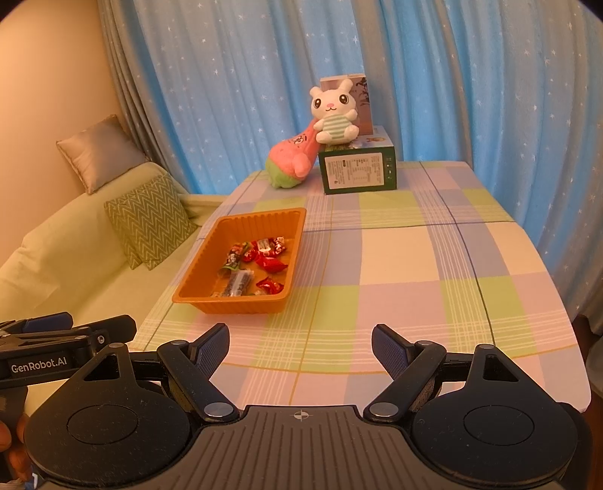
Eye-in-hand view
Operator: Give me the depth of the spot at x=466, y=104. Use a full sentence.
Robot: Measured from the camera, the spot at x=466, y=104 is 687 mm away.
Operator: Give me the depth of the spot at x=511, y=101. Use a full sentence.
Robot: The spot at x=511, y=101 sits 640 mm from the camera.
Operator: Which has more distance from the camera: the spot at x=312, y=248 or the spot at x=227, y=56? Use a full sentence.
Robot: Between the spot at x=312, y=248 and the spot at x=227, y=56, the one that lies farther from the camera is the spot at x=227, y=56.
